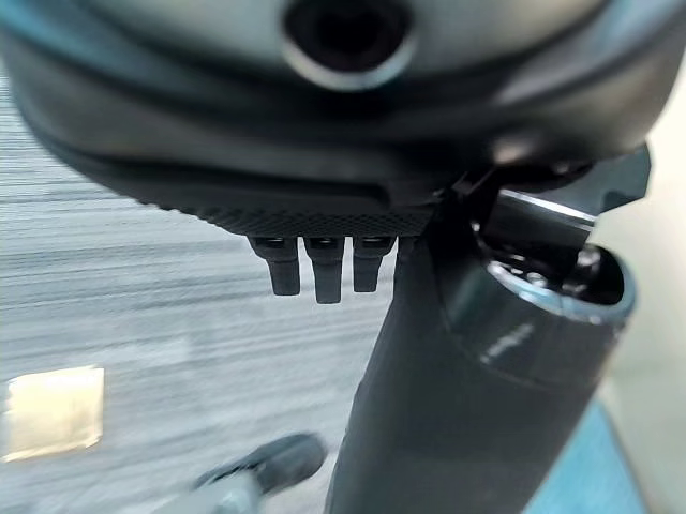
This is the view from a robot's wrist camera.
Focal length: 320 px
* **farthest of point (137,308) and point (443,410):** point (137,308)
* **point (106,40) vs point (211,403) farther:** point (211,403)
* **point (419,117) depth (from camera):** 5 centimeters
